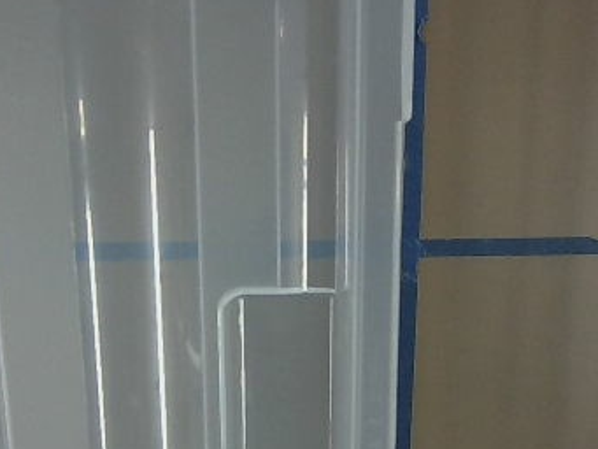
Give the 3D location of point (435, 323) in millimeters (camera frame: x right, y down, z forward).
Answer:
(77, 55, 449)

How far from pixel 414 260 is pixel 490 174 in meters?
0.06

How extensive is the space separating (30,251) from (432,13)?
240mm

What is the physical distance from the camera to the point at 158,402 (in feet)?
1.47

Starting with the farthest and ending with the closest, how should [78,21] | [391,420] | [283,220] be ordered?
[391,420] > [283,220] > [78,21]

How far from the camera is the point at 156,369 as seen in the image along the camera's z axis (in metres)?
0.44

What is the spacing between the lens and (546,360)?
1.505 ft

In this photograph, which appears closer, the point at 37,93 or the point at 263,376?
the point at 37,93

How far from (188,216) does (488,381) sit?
194 millimetres

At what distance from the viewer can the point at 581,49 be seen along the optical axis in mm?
422

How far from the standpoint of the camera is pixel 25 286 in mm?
429

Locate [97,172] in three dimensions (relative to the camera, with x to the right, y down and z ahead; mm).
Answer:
(-103, -26, 419)

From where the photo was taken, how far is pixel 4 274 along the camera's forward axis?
16.80 inches

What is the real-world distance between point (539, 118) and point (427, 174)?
0.07m

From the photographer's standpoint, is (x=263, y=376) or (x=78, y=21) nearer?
(x=78, y=21)

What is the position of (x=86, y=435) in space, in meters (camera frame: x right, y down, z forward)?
(-0.117, 0.117, 0.449)

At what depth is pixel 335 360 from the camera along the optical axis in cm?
45.0

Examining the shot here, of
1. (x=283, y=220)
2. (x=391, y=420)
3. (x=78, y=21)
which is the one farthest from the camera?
(x=391, y=420)

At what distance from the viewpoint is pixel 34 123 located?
0.41 meters

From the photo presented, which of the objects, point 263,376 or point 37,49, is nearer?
point 37,49

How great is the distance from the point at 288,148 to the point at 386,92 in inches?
2.30

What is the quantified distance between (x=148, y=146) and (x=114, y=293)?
0.265ft

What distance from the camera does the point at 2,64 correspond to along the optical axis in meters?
0.41
